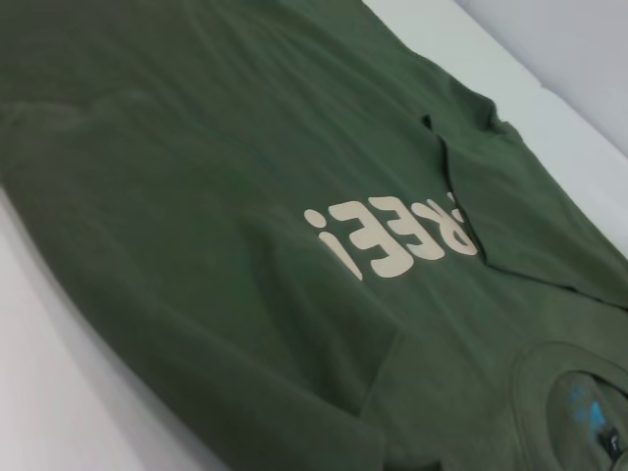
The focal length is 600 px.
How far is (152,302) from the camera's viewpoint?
8.84 inches

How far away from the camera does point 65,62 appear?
309mm

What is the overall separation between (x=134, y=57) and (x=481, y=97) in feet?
1.160

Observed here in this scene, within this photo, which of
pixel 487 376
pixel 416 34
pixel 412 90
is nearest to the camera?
pixel 487 376

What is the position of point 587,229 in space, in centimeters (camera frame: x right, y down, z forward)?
(22.8, -0.8, 49.2)

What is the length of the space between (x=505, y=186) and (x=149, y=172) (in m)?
0.288

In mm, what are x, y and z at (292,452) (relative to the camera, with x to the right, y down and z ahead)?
(-5, 72, 202)

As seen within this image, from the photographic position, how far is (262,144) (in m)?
0.351

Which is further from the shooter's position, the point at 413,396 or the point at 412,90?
the point at 412,90

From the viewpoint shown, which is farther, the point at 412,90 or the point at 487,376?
the point at 412,90

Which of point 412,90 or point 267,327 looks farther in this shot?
point 412,90

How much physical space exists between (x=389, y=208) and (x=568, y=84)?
0.622 meters

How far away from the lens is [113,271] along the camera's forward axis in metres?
0.227

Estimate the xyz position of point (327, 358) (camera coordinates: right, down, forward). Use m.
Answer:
(0.008, 0.049, 0.244)

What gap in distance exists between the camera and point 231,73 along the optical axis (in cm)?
39.4

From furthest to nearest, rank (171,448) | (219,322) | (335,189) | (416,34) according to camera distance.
1. (416,34)
2. (335,189)
3. (219,322)
4. (171,448)

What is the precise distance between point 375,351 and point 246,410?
0.064 meters

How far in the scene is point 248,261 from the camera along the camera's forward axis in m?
0.270

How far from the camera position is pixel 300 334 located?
0.249 metres

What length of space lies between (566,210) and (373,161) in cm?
18.7

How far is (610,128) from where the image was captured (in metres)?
0.837

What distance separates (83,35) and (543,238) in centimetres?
33.8

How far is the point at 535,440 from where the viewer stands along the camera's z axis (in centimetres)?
28.8
